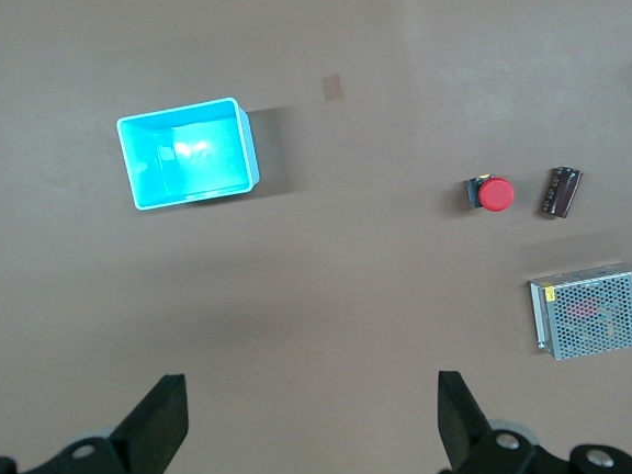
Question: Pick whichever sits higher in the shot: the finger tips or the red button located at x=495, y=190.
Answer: the red button located at x=495, y=190

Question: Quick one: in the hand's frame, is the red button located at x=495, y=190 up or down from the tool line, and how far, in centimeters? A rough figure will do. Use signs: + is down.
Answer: -7

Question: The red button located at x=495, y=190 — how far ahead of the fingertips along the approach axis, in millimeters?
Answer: 319

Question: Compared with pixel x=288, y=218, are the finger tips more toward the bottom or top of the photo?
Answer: bottom

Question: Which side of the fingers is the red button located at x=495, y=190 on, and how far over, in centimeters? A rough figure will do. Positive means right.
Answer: +18

